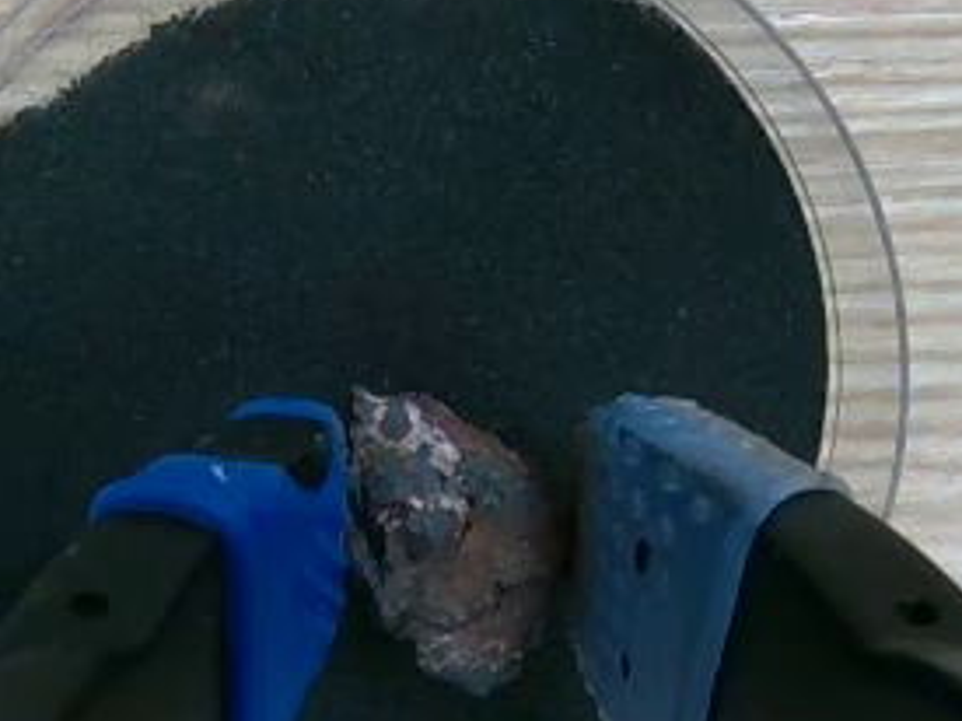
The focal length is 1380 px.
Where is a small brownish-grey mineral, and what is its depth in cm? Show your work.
Location: (449, 530)
Endpoints: (354, 544), (560, 538)
Size in pixels = sqrt((560 - 354)**2 + (544 - 538)**2) = 206 px
Physical size ~ 2.1 cm
Distance = focal length * physical size / size in pixels = 1380 * 2.1 / 206 = 14.1 cm
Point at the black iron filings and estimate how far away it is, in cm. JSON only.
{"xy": [369, 169], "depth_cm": 12.0}
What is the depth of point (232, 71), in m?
0.12
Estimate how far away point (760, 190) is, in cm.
12.4
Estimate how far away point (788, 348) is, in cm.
12.7
